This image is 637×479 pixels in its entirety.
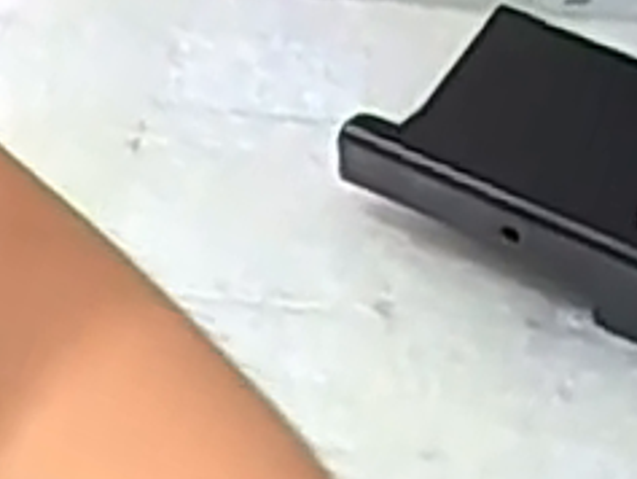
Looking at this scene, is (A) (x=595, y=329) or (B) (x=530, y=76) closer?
(A) (x=595, y=329)

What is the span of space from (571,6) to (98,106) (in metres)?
0.13

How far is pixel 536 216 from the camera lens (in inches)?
14.23

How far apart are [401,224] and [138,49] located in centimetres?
9.7

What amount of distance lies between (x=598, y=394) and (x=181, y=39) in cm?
15.3

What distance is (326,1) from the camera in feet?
1.53

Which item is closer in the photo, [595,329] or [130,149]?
[595,329]

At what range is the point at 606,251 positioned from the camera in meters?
0.36

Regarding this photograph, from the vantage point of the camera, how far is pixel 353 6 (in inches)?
18.37

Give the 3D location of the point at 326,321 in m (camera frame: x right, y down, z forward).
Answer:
(0.002, 0.018, 0.381)

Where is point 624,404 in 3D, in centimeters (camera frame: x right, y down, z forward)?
(6.5, 3.5, 35.9)

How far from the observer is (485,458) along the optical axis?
0.34 m

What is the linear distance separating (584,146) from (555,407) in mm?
78

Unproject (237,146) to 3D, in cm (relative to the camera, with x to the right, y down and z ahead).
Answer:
(-1.9, -2.2, 41.9)

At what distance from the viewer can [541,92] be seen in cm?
42.4

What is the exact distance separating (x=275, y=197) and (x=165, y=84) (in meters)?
0.05

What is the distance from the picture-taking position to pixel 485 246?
37.8 cm

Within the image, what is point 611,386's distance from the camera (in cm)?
36.3

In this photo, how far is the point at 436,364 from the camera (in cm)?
36.4
